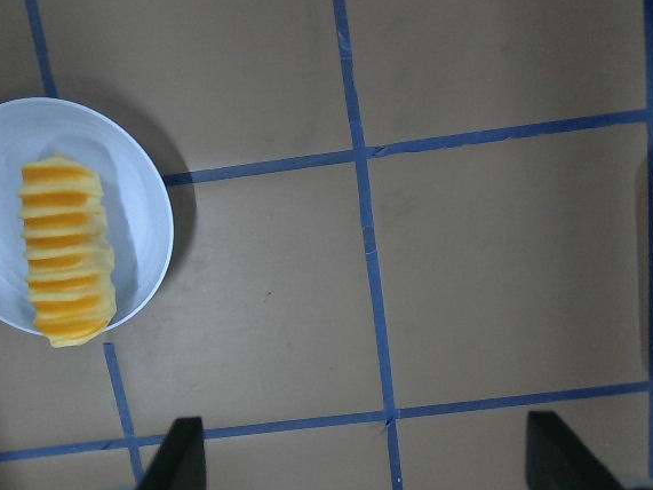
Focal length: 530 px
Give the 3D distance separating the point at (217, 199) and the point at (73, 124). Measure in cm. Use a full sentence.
The distance from the point at (217, 199) to the point at (73, 124) is 12.9 centimeters.

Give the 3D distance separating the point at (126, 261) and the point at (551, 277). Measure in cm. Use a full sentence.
The distance from the point at (126, 261) to the point at (551, 277) is 36.8 centimeters.

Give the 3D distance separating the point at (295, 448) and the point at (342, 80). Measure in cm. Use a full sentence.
The distance from the point at (295, 448) to the point at (342, 80) is 33.3 centimeters.

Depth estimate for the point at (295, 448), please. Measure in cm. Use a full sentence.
The picture puts the point at (295, 448) at a depth of 50.1 centimeters.

